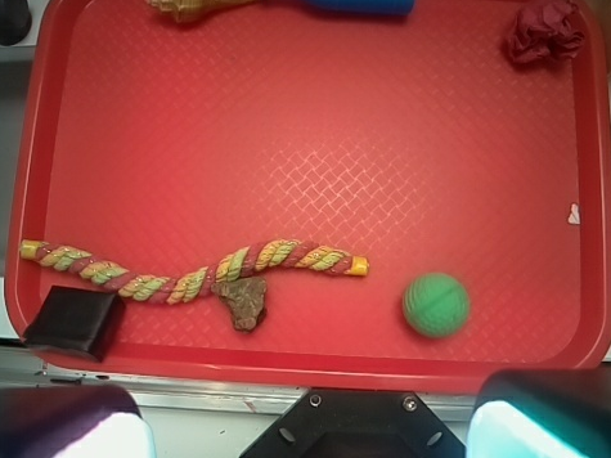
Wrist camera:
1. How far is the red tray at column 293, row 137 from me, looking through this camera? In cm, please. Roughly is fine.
30 cm
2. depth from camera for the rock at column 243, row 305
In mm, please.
266 mm
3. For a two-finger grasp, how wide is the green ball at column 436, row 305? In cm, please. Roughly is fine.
4 cm
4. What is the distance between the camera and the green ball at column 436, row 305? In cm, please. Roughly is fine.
26 cm
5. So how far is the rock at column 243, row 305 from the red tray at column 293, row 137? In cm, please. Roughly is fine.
12 cm
